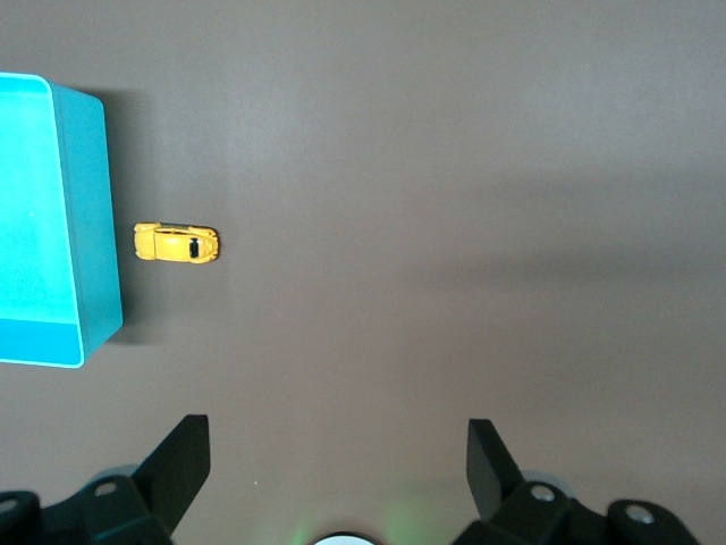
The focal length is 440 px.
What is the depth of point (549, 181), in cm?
53.3
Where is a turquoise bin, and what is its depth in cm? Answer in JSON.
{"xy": [59, 267], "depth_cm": 59.1}
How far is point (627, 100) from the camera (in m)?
0.504
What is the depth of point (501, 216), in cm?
54.7
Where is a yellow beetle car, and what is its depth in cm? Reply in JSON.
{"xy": [160, 241], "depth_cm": 54.0}
